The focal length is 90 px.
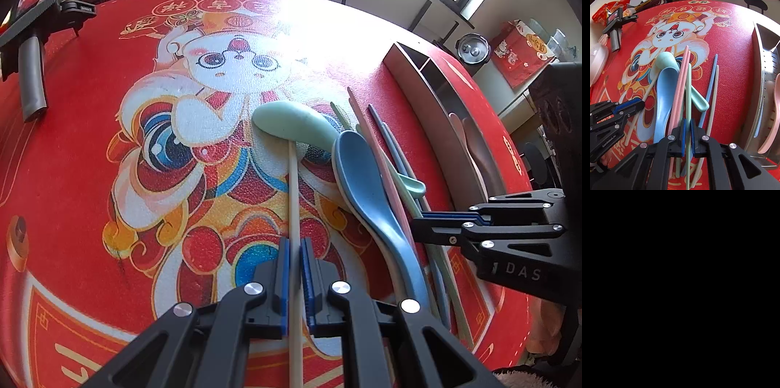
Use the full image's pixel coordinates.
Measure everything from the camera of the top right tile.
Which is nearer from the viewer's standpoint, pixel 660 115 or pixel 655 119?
pixel 660 115

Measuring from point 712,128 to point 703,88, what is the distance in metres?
0.06

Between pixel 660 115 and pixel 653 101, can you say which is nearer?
pixel 660 115

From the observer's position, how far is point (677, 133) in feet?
0.30

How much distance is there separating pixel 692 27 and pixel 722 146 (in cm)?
25.4

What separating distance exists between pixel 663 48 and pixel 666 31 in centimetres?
7.1

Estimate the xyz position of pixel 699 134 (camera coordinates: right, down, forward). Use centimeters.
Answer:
(1.5, 4.2, 8.8)

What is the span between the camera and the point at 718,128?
0.400ft

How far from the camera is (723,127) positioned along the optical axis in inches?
4.74

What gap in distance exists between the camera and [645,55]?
0.636 feet

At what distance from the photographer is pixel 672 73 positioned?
0.437ft

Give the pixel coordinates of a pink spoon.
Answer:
[776,105]

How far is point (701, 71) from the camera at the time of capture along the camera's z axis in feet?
0.49

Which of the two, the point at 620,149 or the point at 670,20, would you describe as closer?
the point at 620,149

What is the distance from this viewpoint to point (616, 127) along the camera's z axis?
0.284 feet

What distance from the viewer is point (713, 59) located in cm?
15.0

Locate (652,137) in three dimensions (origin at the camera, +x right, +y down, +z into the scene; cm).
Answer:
(-5.8, 7.6, 14.2)

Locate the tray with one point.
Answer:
(767, 48)

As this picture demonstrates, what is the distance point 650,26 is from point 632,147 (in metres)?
0.37

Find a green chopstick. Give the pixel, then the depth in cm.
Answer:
[688, 90], 12.7 cm
